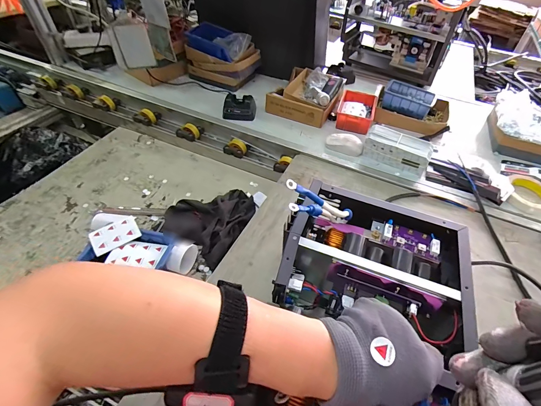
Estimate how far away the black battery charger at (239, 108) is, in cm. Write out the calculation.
Edge pixels: (223, 107), (256, 107)
Actual span ≈ 9.4 cm
Span in pixels = 256 - 223 = 33 px
Focal length ≈ 300 px
Distance from the camera = focal length × actual span / span in pixels = 300 × 9.4 / 33 = 85.5 cm
